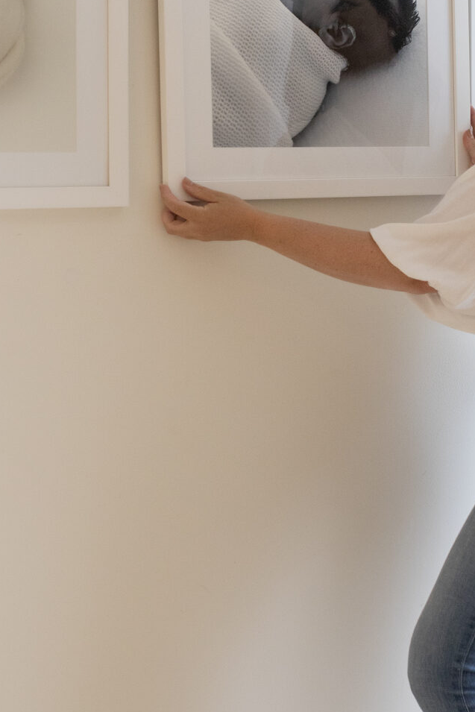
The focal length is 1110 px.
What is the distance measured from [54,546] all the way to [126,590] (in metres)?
0.13

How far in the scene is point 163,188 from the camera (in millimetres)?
1585

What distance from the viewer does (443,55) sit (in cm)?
176

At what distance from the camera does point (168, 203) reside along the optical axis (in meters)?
1.58

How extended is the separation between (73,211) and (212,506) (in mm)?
492

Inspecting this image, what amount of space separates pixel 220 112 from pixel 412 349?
0.53 metres

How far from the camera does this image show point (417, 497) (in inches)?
74.3

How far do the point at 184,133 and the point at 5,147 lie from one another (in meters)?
0.26

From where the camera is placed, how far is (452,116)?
5.88ft

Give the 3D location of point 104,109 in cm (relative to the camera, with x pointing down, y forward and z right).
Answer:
(-34, 152, -18)

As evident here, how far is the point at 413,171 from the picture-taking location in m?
1.77

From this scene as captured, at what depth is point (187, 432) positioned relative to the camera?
1677mm

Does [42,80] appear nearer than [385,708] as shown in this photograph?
Yes

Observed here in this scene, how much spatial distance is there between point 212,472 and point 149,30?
2.16ft

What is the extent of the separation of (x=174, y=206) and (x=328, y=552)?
0.62 metres

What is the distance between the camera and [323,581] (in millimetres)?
1814

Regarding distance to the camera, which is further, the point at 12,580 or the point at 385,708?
the point at 385,708

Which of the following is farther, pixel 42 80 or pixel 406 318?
pixel 406 318

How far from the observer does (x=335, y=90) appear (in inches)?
66.1

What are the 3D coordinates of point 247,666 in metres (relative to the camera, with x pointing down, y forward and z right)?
(0.47, 1.76, 0.02)

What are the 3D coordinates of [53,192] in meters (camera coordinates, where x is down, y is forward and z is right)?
(-0.22, 1.51, -0.25)
